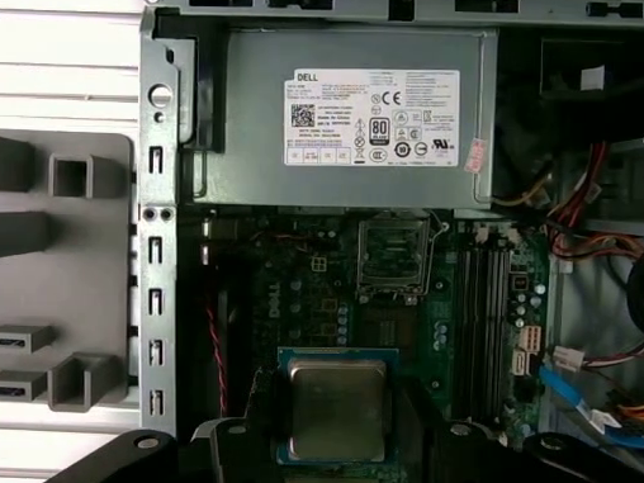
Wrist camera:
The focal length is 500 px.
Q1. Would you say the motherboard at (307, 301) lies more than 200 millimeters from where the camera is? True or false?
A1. true

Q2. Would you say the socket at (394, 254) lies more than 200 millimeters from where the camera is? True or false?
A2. true

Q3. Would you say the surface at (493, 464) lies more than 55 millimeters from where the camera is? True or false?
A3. true

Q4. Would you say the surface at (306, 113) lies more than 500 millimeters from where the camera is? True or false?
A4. false

